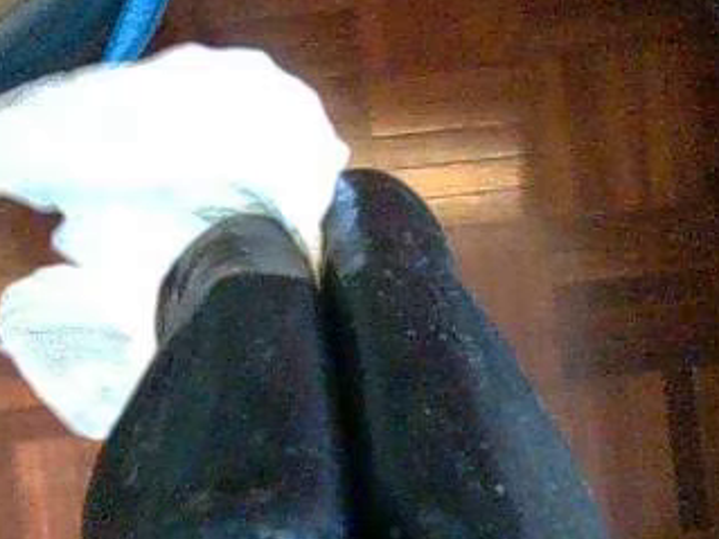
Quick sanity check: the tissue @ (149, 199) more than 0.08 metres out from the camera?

yep

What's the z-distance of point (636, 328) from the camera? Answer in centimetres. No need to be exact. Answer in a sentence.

The estimated depth of point (636, 328) from the camera is 70 centimetres.

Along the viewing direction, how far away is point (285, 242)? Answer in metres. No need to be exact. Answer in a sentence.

The camera sees point (285, 242) at a depth of 0.08 metres.

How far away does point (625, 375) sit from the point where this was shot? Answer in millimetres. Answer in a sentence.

The camera is separated from point (625, 375) by 701 millimetres.

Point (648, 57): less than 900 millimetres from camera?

yep

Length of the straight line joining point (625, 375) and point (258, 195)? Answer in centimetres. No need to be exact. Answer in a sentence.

Measured in 3D, the distance from point (625, 375) to point (258, 195) is 65 centimetres.

